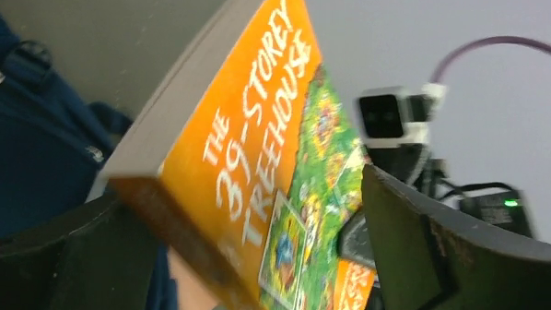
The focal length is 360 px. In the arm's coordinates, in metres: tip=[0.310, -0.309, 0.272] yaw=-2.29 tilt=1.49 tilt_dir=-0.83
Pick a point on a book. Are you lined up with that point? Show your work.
Book: pixel (239, 162)
Where the gripper would land if it went straight down: (263, 175)
Gap right in the image ≈ -0.025 m
Gap up in the image ≈ -0.007 m, ignoring height (the point only appears above the landing spot because of the viewpoint)
Image right, in the arm's axes = (cos(yaw), sin(yaw)) = (cos(-2.29), sin(-2.29)) = (-0.659, -0.752)
Image up, in the arm's axes = (-sin(yaw), cos(yaw)) = (0.752, -0.659)
Move = gap right * image right + gap up * image up = -0.025 * (-0.659, -0.752) + (-0.007) * (0.752, -0.659) = (0.011, 0.023) m
New position = tip + move = (0.310, -0.309) + (0.011, 0.023) = (0.321, -0.286) m
Distance to move = sqrt(0.011^2 + 0.023^2) = 0.025 m
Lined up (within 0.02 m)? 0.025 >= 0.02, so no
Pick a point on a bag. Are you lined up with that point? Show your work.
Bag: pixel (36, 146)
Where the gripper would land if it went straight down: (263, 175)
Gap right in the image ≈ -0.032 m
Gap up in the image ≈ 0.057 m
Image right, in the arm's axes = (cos(yaw), sin(yaw)) = (cos(-2.29), sin(-2.29)) = (-0.659, -0.752)
Image up, in the arm's axes = (-sin(yaw), cos(yaw)) = (0.752, -0.659)
Move = gap right * image right + gap up * image up = -0.032 * (-0.659, -0.752) + 0.057 * (0.752, -0.659) = (0.064, -0.013) m
New position = tip + move = (0.310, -0.309) + (0.064, -0.013) = (0.374, -0.322) m
Distance to move = sqrt(0.064^2 + (-0.013)^2) = 0.065 m
Lined up (within 0.02 m)? 0.065 >= 0.02, so no
